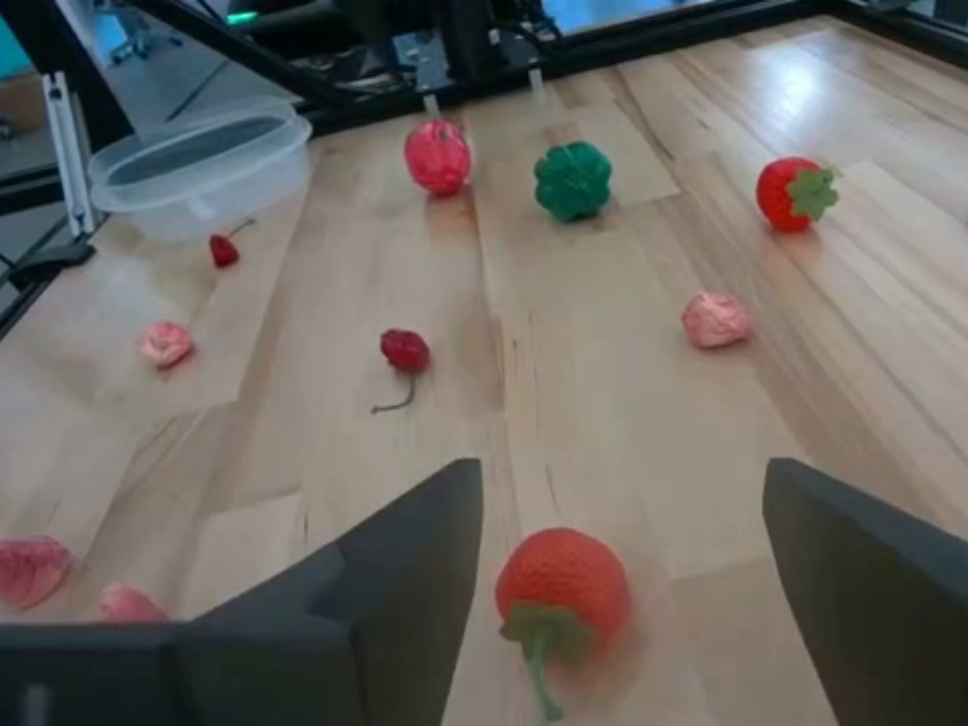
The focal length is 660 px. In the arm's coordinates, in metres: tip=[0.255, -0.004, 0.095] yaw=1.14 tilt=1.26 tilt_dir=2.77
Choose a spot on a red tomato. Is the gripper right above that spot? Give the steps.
Red tomato: at (561, 585)
Where the gripper would land: below the picture
Offset right in the picture ≈ -0.030 m
Offset up in the picture ≈ 0.034 m
Picture right, in the arm's axes = (cos(yaw), sin(yaw)) = (cos(1.14), sin(1.14)) = (0.418, 0.909)
Picture up, in the arm's axes = (-sin(yaw), cos(yaw)) = (-0.909, 0.418)
Move = offset right * picture right + offset up * picture up = -0.030 * (0.418, 0.909) + 0.034 * (-0.909, 0.418) = (-0.043, -0.013) m
Target = tip + move = (0.255, -0.004) + (-0.043, -0.013) = (0.212, -0.017) m
Distance to move = sqrt((-0.043)^2 + (-0.013)^2) = 0.045 m
Lined up (within 0.02 m)? 0.045 >= 0.02, so no
